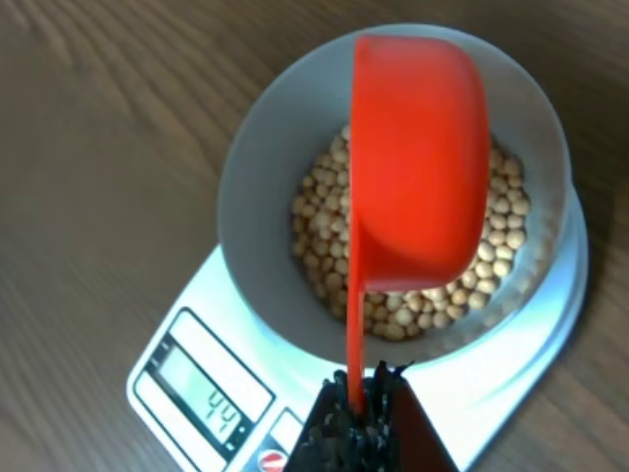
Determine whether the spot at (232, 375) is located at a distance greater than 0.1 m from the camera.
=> Yes.
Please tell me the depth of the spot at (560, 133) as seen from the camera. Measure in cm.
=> 15.0 cm.
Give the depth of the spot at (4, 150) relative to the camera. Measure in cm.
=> 37.8 cm.
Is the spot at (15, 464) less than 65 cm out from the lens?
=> Yes.
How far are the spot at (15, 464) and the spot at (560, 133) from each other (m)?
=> 0.336 m.
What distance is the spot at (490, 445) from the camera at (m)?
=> 0.217 m.
